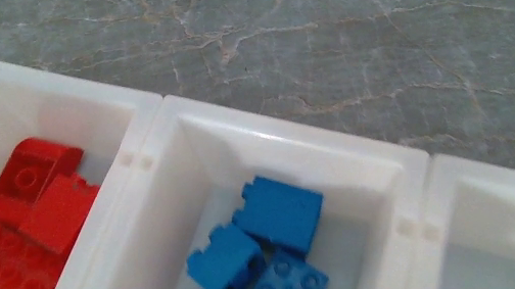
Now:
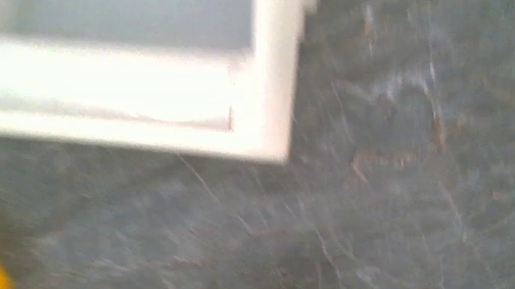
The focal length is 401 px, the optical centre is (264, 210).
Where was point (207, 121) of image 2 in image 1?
out of view
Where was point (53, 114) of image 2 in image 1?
out of view
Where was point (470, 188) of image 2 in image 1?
out of view
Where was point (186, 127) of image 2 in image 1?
out of view
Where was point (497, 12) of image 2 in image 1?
out of view
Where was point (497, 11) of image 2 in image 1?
out of view
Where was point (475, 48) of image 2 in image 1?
out of view
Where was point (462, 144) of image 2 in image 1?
out of view
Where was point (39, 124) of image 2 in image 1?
out of view
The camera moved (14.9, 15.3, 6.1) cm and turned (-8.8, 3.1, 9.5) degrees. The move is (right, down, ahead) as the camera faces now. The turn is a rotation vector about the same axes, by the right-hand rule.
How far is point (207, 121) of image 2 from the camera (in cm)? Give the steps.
In image 1: out of view, so can't triangulate
Depth ≈ 10.8 cm
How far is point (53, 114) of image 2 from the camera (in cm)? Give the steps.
In image 1: out of view, so can't triangulate
Depth ≈ 11.2 cm
